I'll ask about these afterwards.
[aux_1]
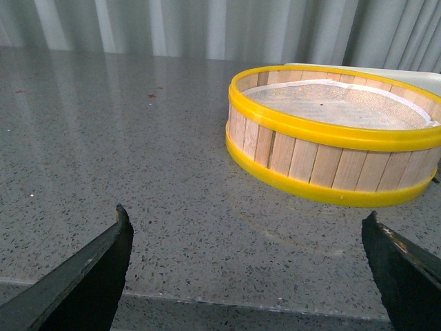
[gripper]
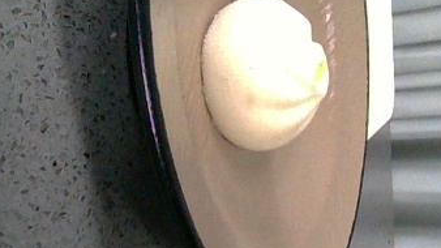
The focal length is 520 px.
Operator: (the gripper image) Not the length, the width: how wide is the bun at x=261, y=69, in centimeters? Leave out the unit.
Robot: 4.8
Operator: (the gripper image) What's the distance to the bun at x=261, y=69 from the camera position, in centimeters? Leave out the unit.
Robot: 17.4
